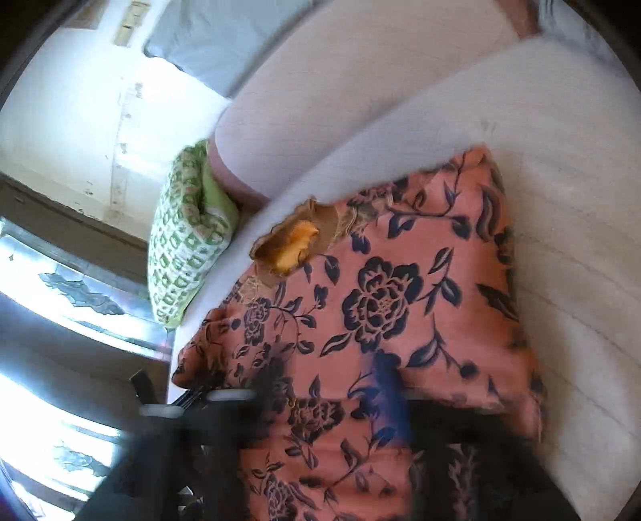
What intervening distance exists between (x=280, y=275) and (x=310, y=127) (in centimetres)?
26.4

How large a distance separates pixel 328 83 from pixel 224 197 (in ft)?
1.236

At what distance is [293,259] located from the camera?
293 millimetres

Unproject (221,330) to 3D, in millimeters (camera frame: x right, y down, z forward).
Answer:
(-181, 89, 397)

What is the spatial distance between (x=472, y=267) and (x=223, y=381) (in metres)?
0.362

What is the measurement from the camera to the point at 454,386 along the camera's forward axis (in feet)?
0.341

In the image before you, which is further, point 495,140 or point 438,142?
point 438,142

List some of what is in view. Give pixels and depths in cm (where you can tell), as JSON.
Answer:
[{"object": "blouse", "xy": [380, 313], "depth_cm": 17.6}, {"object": "window", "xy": [60, 320]}]

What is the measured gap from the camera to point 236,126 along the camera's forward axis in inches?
16.29

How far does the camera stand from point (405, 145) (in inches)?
9.65

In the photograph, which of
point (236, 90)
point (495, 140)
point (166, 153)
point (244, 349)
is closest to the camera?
point (495, 140)

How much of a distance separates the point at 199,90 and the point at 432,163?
74.1cm

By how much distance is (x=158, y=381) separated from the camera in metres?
0.975

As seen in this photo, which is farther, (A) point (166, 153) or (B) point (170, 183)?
(A) point (166, 153)

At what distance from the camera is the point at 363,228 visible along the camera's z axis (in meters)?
0.214

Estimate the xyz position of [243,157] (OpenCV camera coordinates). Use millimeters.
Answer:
(-171, -256, 451)

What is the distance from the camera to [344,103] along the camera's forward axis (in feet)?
1.032

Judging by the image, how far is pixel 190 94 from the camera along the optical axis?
521 millimetres
